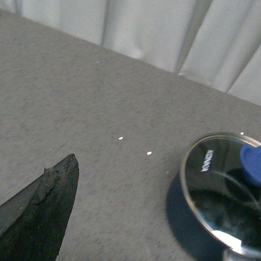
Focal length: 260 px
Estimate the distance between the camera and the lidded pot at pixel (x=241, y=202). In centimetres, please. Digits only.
30.9
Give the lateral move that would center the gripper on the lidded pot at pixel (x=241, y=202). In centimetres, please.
right: 8.5
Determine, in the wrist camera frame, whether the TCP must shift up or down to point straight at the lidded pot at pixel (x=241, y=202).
down
